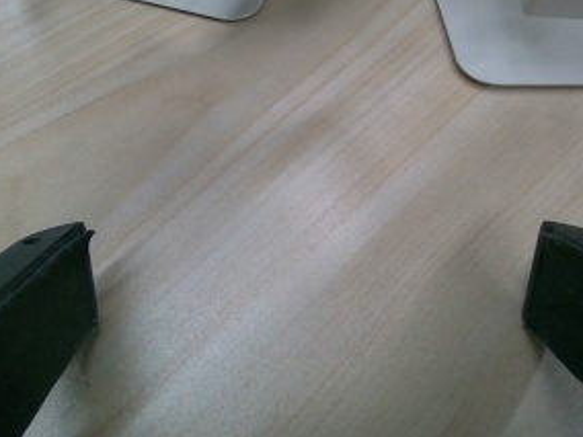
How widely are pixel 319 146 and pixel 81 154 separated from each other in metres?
0.062

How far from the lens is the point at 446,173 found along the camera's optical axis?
116mm

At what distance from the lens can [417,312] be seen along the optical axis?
9.9cm

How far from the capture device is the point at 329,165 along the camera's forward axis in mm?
115

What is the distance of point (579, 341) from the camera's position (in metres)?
0.076

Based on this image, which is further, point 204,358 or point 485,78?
point 485,78

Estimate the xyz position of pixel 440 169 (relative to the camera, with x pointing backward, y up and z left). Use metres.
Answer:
(-0.116, 0.013, -0.038)

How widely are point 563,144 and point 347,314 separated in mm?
76

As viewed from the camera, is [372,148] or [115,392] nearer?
[115,392]

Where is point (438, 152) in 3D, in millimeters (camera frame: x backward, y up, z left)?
(-118, 17, -38)

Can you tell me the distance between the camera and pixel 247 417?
88mm

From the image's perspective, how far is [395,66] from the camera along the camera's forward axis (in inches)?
5.15

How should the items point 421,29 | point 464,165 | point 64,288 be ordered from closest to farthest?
point 64,288, point 464,165, point 421,29

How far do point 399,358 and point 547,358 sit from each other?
0.031m

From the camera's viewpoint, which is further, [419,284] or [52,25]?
[52,25]

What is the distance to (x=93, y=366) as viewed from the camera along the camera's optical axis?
9.0 centimetres

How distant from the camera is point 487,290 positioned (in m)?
0.103

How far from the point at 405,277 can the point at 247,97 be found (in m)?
0.064

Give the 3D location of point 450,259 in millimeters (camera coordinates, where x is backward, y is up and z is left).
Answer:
(-105, -9, -37)

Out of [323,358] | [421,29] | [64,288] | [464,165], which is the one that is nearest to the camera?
[64,288]

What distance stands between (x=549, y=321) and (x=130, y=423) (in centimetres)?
8.1

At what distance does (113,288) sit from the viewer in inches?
3.82

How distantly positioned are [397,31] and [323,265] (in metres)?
0.080
